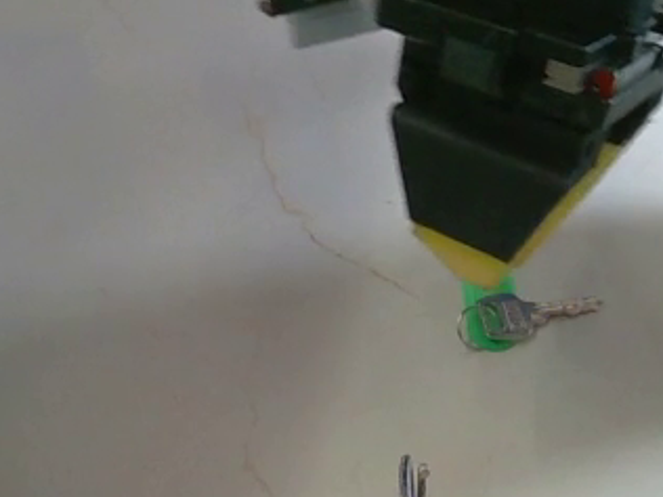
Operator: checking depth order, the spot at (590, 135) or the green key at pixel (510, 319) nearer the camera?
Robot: The spot at (590, 135) is nearer.
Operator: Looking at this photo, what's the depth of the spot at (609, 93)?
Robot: That's 21.0 centimetres.
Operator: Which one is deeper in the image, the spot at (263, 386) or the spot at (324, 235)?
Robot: The spot at (324, 235) is the farther one.
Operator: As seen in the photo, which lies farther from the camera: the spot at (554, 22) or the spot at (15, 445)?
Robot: It would be the spot at (15, 445).
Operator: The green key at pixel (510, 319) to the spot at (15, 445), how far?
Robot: Looks like 19.8 centimetres.
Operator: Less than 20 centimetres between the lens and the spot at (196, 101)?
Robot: No
